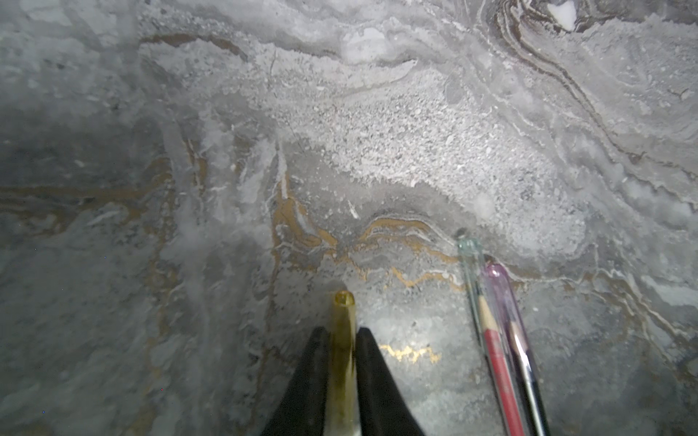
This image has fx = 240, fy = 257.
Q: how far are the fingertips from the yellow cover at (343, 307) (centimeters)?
About 1.4 centimeters.

